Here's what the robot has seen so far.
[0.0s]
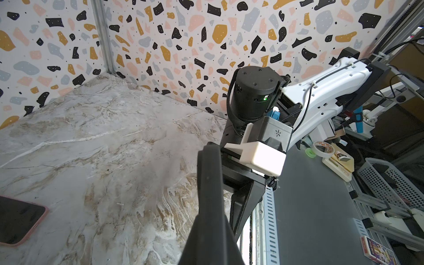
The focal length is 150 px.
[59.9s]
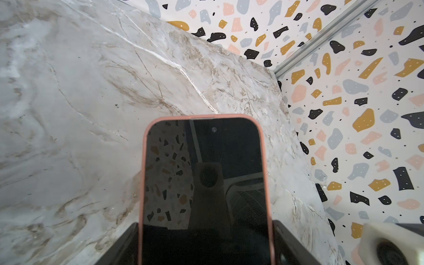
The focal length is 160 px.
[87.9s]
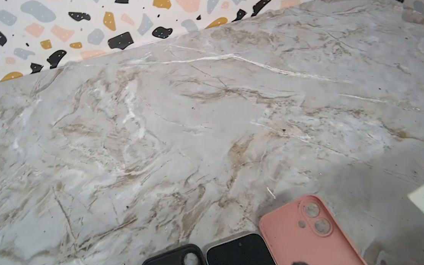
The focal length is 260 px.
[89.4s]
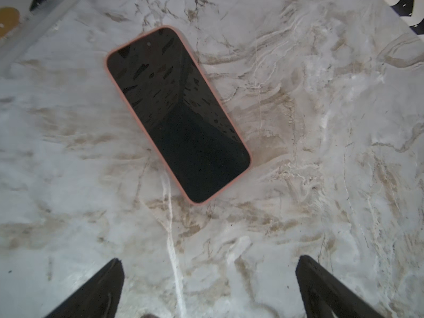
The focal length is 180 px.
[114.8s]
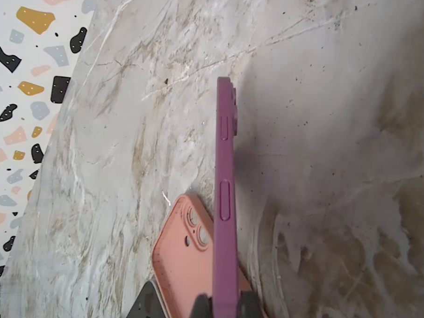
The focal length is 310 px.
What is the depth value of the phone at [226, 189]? Approximately 115 millimetres
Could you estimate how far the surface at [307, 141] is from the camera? Approximately 178 millimetres
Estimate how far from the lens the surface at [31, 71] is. Approximately 574 millimetres
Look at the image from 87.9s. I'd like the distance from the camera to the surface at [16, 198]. Approximately 325 millimetres
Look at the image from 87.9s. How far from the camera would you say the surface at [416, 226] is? Approximately 346 millimetres
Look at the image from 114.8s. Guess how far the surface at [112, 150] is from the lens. Approximately 390 millimetres
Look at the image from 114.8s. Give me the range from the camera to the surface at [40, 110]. Approximately 624 millimetres
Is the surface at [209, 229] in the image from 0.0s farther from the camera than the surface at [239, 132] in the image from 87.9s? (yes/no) No
